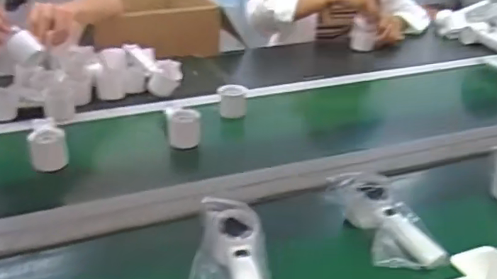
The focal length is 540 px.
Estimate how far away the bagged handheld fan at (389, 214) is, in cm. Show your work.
Edge pixels: (344, 173), (421, 269)
Actual span ≈ 17.6 cm
Span in pixels = √((421 - 344)² + (269 - 173)²) = 123 px
Distance from the camera = focal length · actual span / span in pixels = 540 · 17.6 / 123 = 77.3 cm
